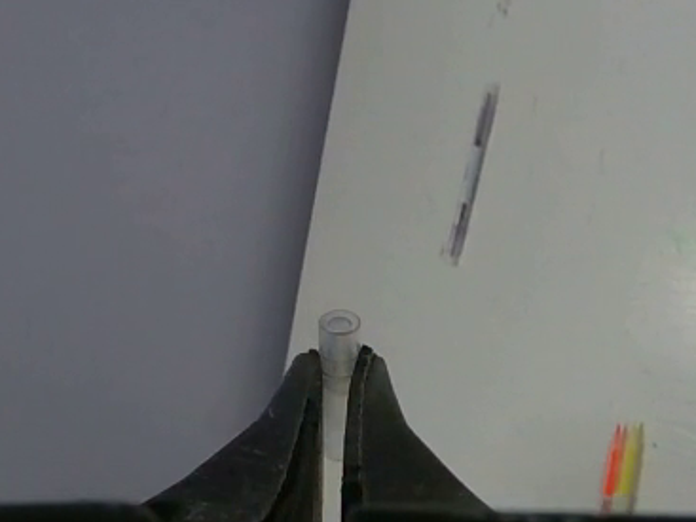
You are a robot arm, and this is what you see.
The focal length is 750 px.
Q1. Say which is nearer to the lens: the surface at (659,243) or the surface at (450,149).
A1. surface at (659,243)

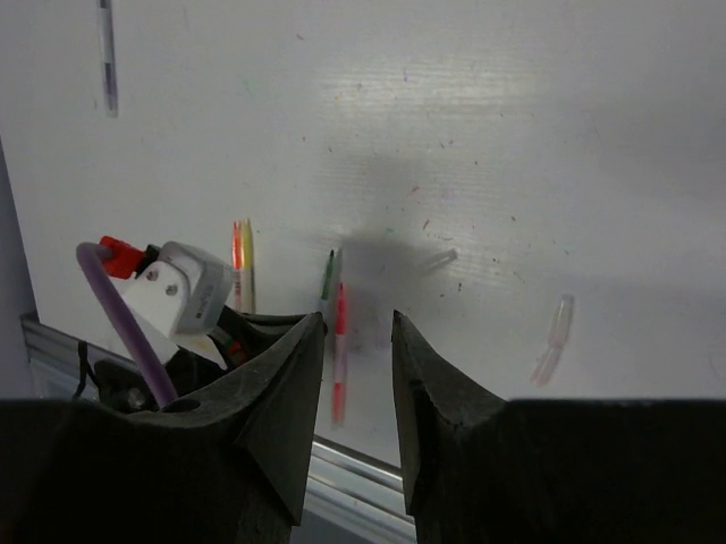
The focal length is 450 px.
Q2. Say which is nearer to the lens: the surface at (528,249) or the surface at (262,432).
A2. surface at (262,432)

